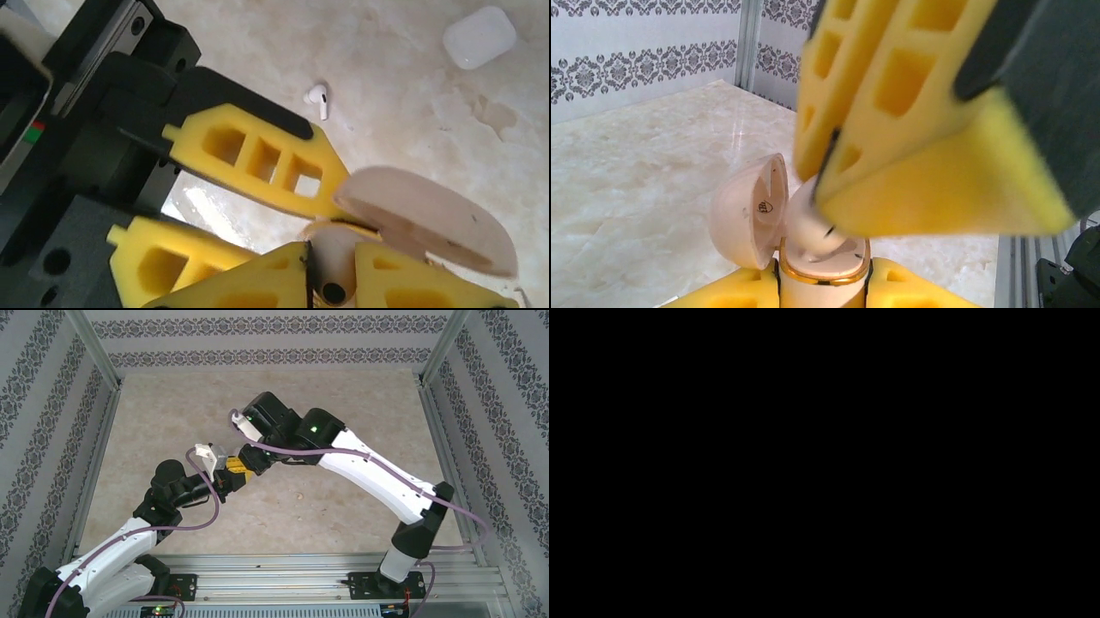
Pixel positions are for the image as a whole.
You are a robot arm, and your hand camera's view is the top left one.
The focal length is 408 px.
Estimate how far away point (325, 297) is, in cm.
9.1
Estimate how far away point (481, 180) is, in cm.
35.2
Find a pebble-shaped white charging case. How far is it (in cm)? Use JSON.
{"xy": [480, 37], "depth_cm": 35.4}
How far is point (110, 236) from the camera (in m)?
0.106
